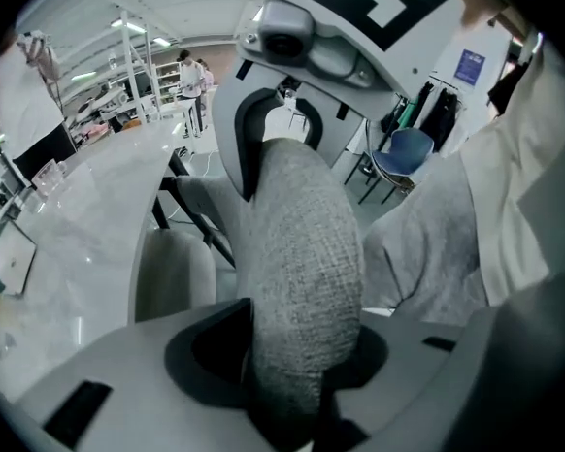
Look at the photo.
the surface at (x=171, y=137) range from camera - 22.8 cm
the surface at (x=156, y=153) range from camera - 18.9 cm
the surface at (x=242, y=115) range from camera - 9.8 cm
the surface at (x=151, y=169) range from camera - 16.6 cm
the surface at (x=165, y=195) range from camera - 106.7 cm
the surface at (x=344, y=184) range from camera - 151.5 cm
